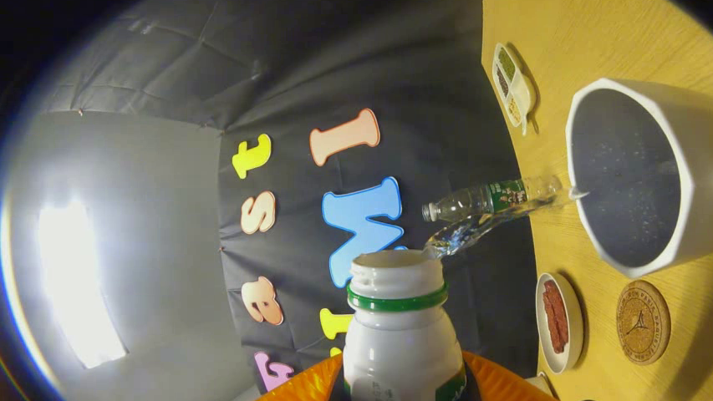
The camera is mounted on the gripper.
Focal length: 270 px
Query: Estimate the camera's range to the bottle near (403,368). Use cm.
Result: Approximately 7.8 cm
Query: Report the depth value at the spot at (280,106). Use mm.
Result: Approximately 1044 mm
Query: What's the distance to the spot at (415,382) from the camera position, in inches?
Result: Approximately 3.0 in
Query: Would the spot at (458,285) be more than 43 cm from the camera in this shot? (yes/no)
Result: Yes
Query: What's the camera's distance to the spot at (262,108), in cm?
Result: Approximately 107.4 cm
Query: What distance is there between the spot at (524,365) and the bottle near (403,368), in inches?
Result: Approximately 31.0 in
